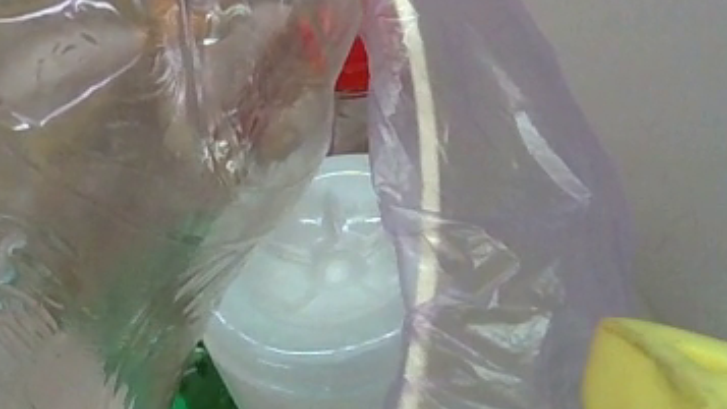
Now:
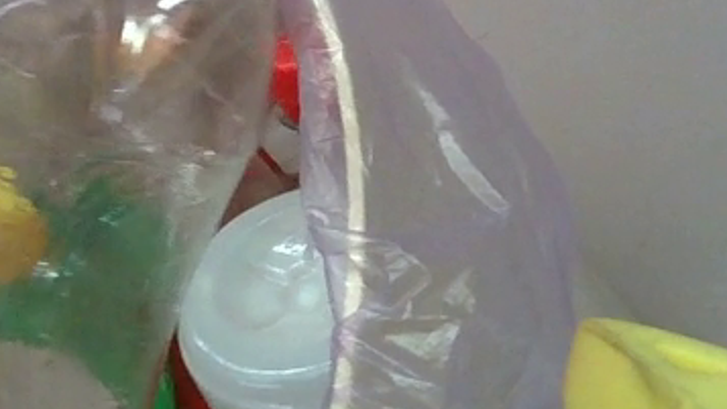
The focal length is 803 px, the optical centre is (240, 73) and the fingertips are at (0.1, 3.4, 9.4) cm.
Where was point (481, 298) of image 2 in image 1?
[569, 289]
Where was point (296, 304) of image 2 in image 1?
[325, 280]
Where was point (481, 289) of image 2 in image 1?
[568, 280]
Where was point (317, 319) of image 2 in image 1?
[352, 298]
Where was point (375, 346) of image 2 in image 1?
[455, 336]
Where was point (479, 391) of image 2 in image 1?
[560, 388]
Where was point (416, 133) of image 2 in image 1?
[491, 112]
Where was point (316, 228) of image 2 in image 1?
[390, 207]
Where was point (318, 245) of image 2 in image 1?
[388, 223]
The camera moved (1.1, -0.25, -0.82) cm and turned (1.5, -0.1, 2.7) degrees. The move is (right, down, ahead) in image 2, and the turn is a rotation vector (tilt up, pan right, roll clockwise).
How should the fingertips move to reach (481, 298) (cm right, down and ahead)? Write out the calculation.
Same point in image 1: (569, 289)
Lens distortion: small
With the camera's turn undone = (569, 289) rotated by (-1.5, 0.1, -2.7) degrees = (583, 296)
Shift in x = 583 - 481 = 102 px
Pixels from centre = 583 - 240 = 343 px
Depth = (focal length × move right - pixels from centre × move ahead) / shift = (803 × 1.1 - 343 × (-0.82)) / 102 = (883.3 - (-281.26)) / 102 = 1164.56 / 102 = 11.4 cm
Right of the camera = (x - centre x) × depth / focal length = (481 - 240) × 11.4 / 803 = 3.4 cm
Down from the camera = (y - centre y) × depth / focal length = (298 - 73) × 11.4 / 803 = 3.2 cm
Offset = (right, down, depth) - fingertips = (3.4, 3.2, 11.4) - (0.1, 3.4, 9.4) = (3.3, -0.2, 2.0) cm
Between the fingers? no
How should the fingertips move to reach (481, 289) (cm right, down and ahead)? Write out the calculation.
Same point in image 1: (568, 280)
Lens distortion: small
With the camera's turn undone = (568, 280) rotated by (-1.5, 0.1, -2.7) degrees = (582, 287)
Shift in x = 582 - 481 = 101 px
Pixels from centre = 582 - 240 = 342 px
Depth = (focal length × move right - pixels from centre × move ahead) / shift = (803 × 1.1 - 342 × (-0.82)) / 101 = (883.3 - (-280.44)) / 101 = 1163.74 / 101 = 11.5 cm
Right of the camera = (x - centre x) × depth / focal length = (481 - 240) × 11.5 / 803 = 3.5 cm
Down from the camera = (y - centre y) × depth / focal length = (289 - 73) × 11.5 / 803 = 3.1 cm
Offset = (right, down, depth) - fingertips = (3.5, 3.1, 11.5) - (0.1, 3.4, 9.4) = (3.4, -0.3, 2.1) cm
Between the fingers? no
